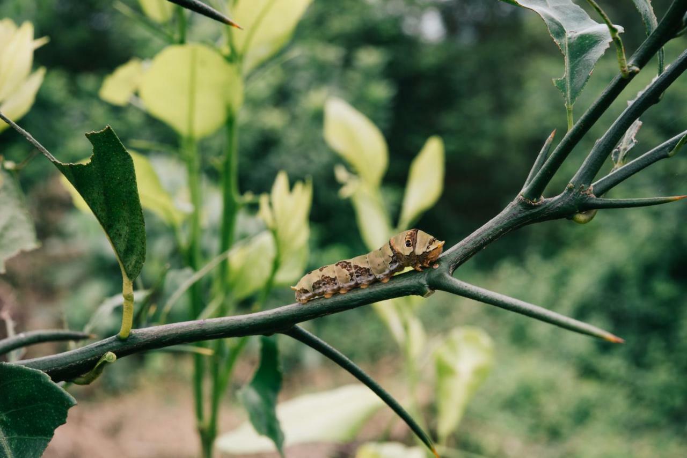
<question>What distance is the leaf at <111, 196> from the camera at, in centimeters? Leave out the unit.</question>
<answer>15.3</answer>
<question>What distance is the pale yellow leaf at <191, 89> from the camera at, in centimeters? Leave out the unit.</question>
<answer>28.0</answer>
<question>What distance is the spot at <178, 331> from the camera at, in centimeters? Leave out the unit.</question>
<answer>15.7</answer>
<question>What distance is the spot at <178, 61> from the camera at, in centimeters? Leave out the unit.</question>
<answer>27.0</answer>
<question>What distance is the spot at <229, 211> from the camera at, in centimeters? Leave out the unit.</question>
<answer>30.8</answer>
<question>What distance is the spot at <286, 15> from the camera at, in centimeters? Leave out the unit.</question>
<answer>29.3</answer>
